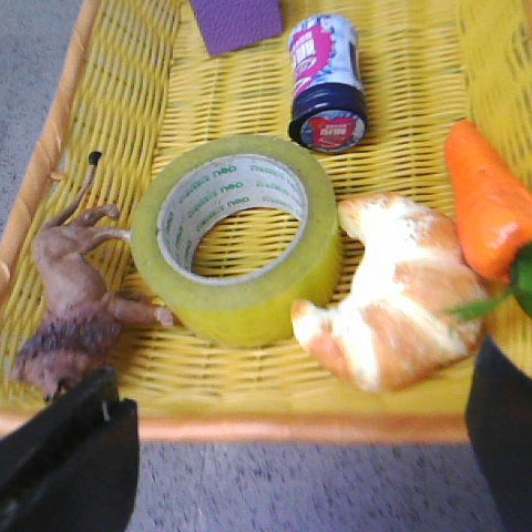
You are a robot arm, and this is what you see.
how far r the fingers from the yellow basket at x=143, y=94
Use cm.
33.4 centimetres

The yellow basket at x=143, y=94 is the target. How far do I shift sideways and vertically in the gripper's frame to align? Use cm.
10.9 centimetres to the left / 3.9 centimetres up

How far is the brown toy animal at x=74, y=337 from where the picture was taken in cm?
26.9 centimetres

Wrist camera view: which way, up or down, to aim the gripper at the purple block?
up

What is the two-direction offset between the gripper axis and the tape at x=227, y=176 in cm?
3.9 centimetres to the left / 0.0 centimetres up

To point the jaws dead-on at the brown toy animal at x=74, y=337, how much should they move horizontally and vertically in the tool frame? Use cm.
10.8 centimetres to the left / 6.2 centimetres down

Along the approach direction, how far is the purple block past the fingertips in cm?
33.4 centimetres

